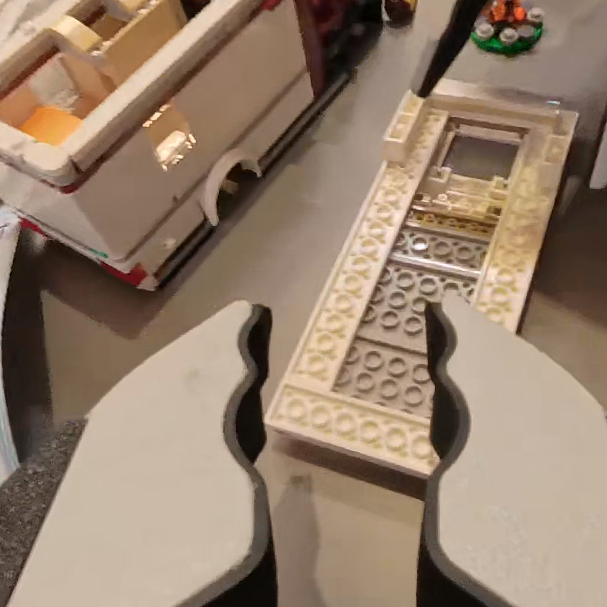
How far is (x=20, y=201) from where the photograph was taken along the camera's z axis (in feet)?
0.76

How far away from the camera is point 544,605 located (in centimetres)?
6.2

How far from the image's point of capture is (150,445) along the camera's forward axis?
89 mm

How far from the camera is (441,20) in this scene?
196 mm

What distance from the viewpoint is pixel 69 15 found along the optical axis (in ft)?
0.76

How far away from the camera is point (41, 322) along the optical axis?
0.800 ft

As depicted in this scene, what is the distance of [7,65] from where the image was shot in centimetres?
22.3

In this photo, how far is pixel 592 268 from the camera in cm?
21.2

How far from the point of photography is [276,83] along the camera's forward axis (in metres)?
0.25
